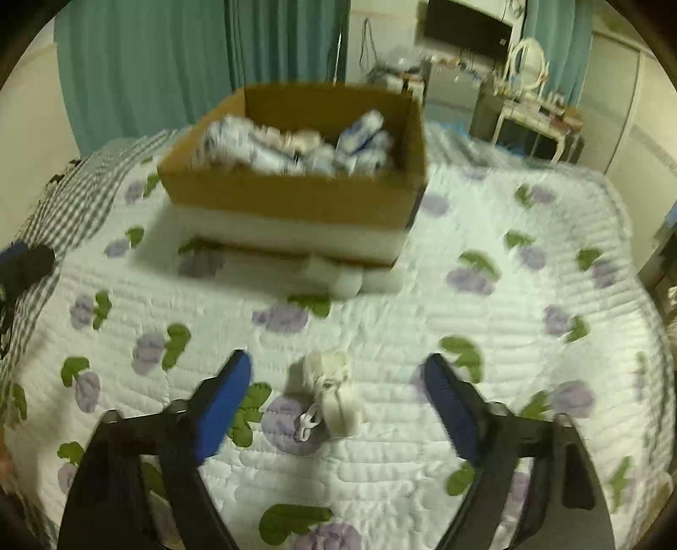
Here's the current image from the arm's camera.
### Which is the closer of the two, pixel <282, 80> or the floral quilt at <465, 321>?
It looks like the floral quilt at <465, 321> is nearer.

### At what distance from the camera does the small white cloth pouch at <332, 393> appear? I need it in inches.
That's 5.9 in.

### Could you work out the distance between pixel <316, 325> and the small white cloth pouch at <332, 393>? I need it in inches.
roughly 2.6 in

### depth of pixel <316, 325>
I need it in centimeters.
That's 20.3 cm.

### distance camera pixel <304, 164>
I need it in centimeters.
The camera is 25.0 cm from pixel <304, 164>.

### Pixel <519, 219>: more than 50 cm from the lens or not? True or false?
false

